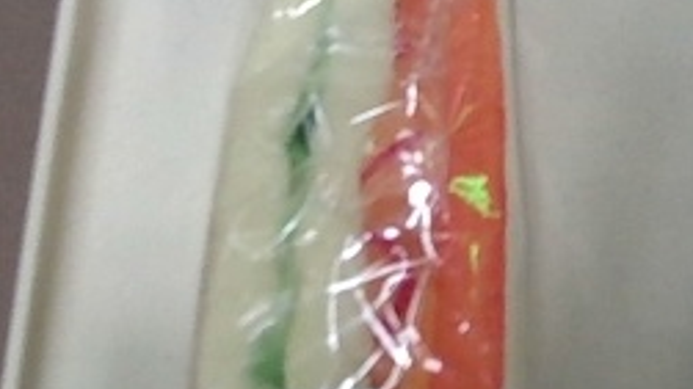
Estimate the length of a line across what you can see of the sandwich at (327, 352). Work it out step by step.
Real span ≈ 4.6 cm
Endpoints: (193, 352), (505, 354)
Span in the image = sqrt((505 - 193)^2 + (354 - 352)^2) = 312 px
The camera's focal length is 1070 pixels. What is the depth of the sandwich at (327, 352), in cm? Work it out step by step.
Depth = focal length * real span / span in the image = 1070 * 4.6 / 312 = 15.8 cm
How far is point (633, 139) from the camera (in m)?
0.20
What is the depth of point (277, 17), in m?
0.19
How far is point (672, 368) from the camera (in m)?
0.21
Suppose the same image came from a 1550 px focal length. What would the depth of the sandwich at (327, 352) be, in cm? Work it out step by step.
Depth = focal length * real span / span in the image = 1550 * 4.6 / 312 = 22.9 cm
